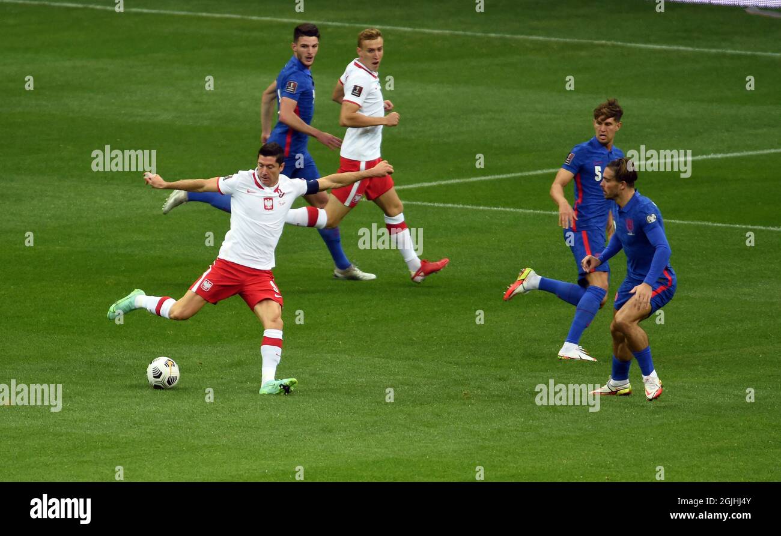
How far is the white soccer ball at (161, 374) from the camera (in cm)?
1171.1
